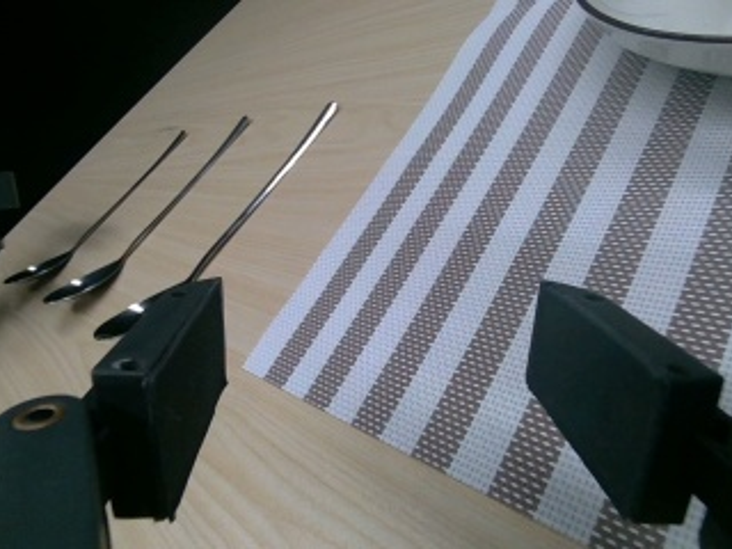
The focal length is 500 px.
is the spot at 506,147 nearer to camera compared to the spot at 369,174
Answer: yes
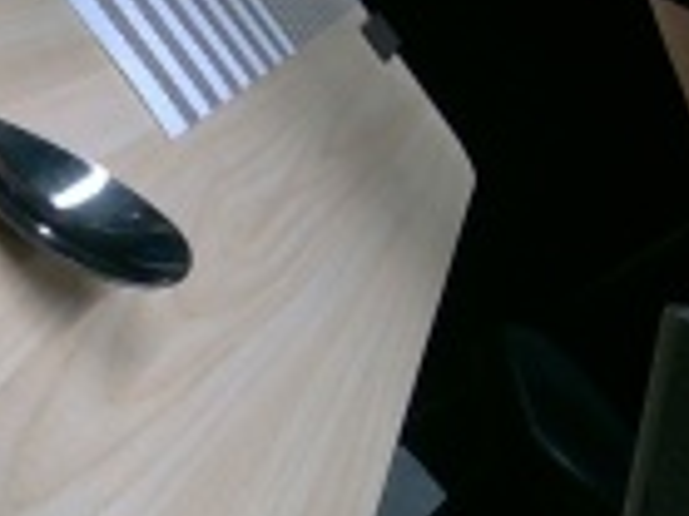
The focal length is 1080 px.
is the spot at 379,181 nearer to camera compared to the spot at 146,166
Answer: no
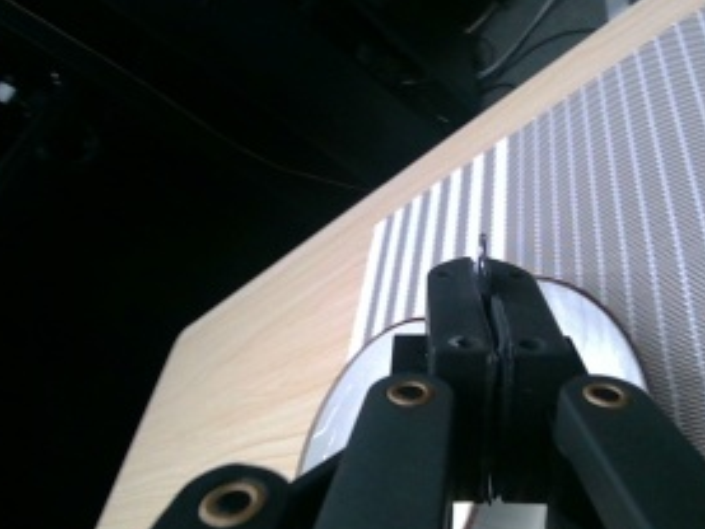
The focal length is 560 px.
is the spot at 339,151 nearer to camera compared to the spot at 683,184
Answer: no
